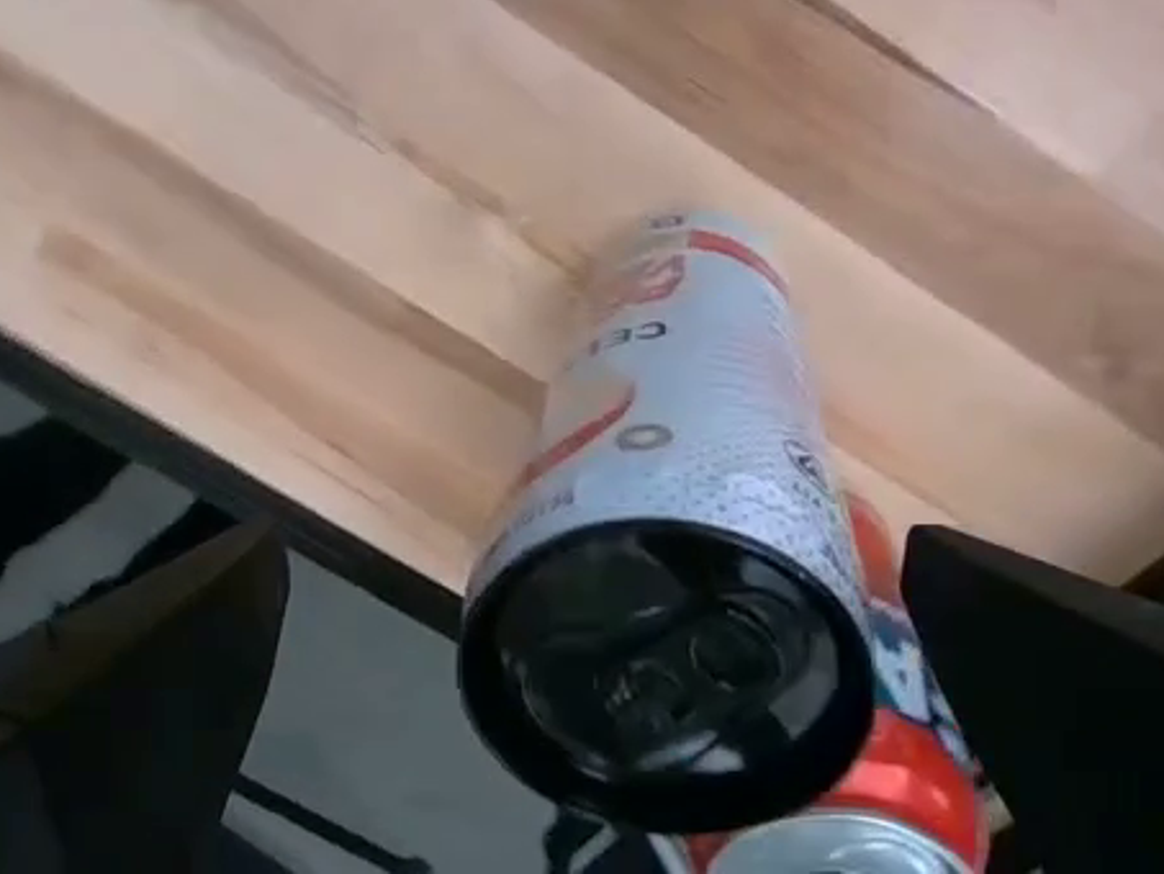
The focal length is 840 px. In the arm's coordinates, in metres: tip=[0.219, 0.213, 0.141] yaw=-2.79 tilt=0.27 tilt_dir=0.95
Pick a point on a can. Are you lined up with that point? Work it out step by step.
Can: at (666, 643)
Where the gripper would land: (617, 552)
Gap right in the image ≈ 0.008 m
Gap up in the image ≈ -0.008 m
Image right, in the arm's axes = (cos(yaw), sin(yaw)) = (cos(-2.79), sin(-2.79)) = (-0.939, -0.344)
Image up, in the arm's axes = (-sin(yaw), cos(yaw)) = (0.344, -0.939)
Move = gap right × image right + gap up × image up = 0.008 × (-0.939, -0.344) + (-0.008) × (0.344, -0.939) = (-0.010, 0.005) m
Goal = tip + move = (0.219, 0.213) + (-0.010, 0.005) = (0.209, 0.218) m
Length of the move = √((-0.010)² + 0.005²) = 0.011 m
Lined up (within 0.02 m)? 0.011 < 0.02, so yes
